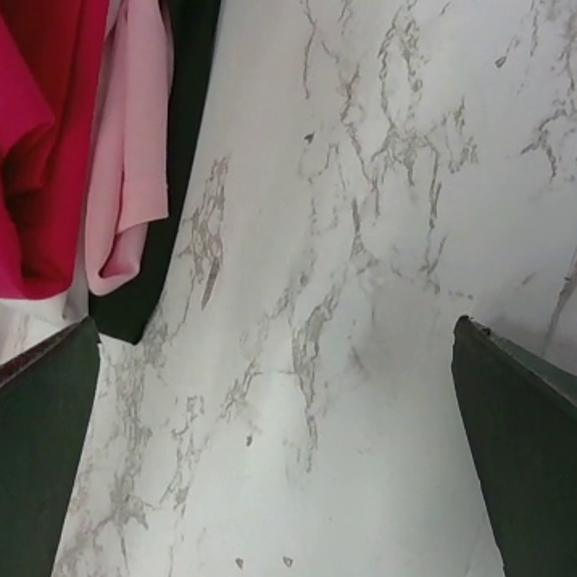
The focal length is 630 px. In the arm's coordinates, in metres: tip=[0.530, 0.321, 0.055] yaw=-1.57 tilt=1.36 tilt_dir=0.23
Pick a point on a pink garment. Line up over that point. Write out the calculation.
Pink garment: pixel (128, 195)
Where the gripper would land: (378, 361)
Error right in the picture ≈ -0.107 m
Error up in the picture ≈ 0.083 m
Picture right, in the arm's axes = (cos(yaw), sin(yaw)) = (cos(-1.57), sin(-1.57)) = (0.001, -1.000)
Picture up, in the arm's axes = (-sin(yaw), cos(yaw)) = (1.000, 0.001)
Move = error right × picture right + error up × picture up = -0.107 × (0.001, -1.000) + 0.083 × (1.000, 0.001) = (0.083, 0.107) m
Target = tip + move = (0.530, 0.321) + (0.083, 0.107) = (0.613, 0.428) m
Distance to move = √(0.083² + 0.107²) = 0.135 m
Lined up already (within 0.02 m)? 0.135 ≥ 0.02, so no
